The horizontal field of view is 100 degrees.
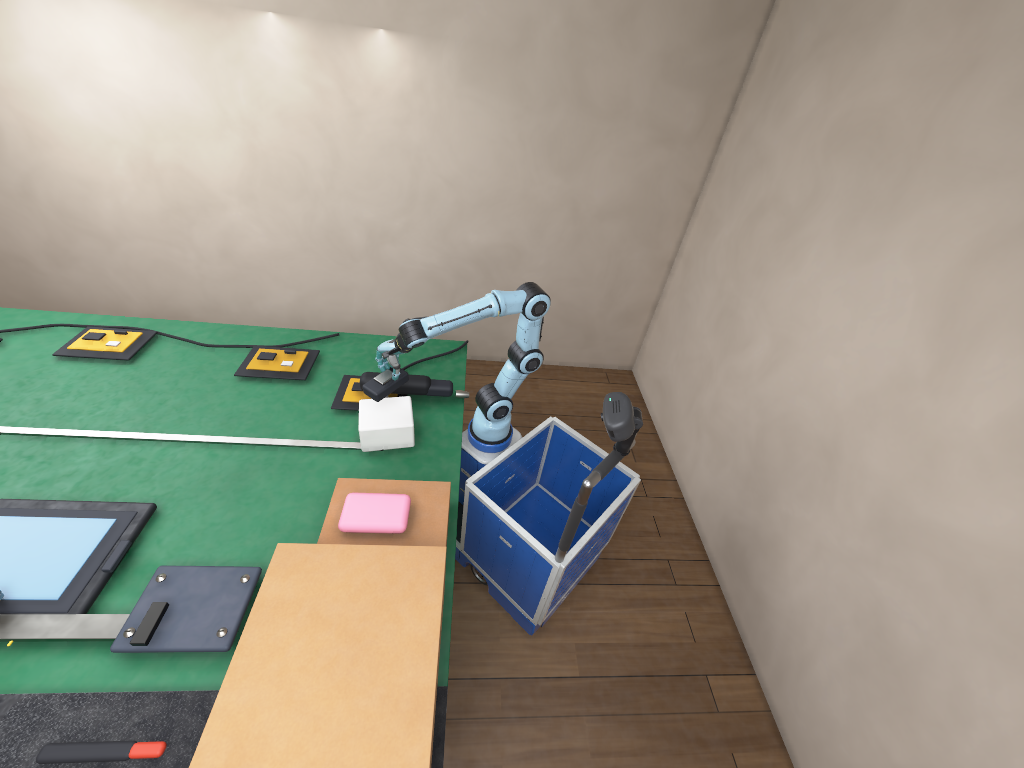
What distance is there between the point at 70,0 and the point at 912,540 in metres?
3.918

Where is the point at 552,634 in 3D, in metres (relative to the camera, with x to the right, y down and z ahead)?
(0.181, 1.117, 1.914)

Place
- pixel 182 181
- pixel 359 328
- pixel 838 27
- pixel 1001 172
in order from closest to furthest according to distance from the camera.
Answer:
pixel 1001 172 < pixel 838 27 < pixel 182 181 < pixel 359 328

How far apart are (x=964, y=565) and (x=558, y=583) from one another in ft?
3.724

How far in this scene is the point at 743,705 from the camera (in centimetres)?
179.4

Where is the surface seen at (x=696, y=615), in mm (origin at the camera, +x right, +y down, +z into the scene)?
(884, 1109, 2055)

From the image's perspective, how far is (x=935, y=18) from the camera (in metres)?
1.308

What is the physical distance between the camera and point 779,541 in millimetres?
1803

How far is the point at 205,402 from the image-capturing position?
1750 millimetres

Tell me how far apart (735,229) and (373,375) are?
196.0cm

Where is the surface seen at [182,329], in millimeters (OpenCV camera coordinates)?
(-1599, -265, 2083)

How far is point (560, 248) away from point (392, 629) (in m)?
2.384

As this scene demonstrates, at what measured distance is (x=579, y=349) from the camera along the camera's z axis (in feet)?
10.950

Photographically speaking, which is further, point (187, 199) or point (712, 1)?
point (187, 199)

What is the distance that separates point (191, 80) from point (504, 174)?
1619 millimetres

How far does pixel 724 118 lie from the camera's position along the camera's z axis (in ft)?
7.715

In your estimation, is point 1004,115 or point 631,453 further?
point 631,453

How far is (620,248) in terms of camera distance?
110.76 inches

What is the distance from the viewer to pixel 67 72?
82.48 inches

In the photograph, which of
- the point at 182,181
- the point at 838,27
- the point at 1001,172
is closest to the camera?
the point at 1001,172

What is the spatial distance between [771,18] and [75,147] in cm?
362.9

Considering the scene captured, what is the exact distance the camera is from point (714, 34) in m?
2.112

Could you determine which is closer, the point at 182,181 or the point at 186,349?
the point at 186,349
